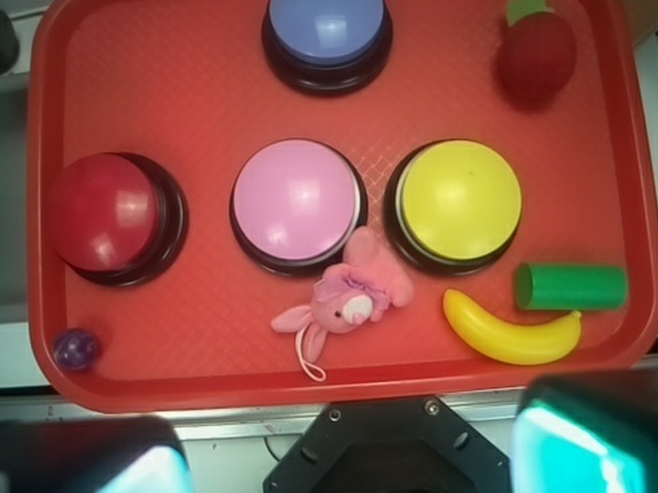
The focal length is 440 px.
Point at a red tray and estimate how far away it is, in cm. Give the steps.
Pixel: (151, 70)
Opposite edges: (28, 191), (649, 161)
Apparent span = √((649 - 28)² + (191 - 161)²) = 622 px
Real span ≈ 40.6 cm
Distance from the camera = focal length × real span / apparent span = 440 × 40.6 / 622 = 28.7 cm
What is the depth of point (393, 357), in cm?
28.3
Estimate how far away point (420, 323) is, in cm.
28.4
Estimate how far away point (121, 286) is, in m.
0.281
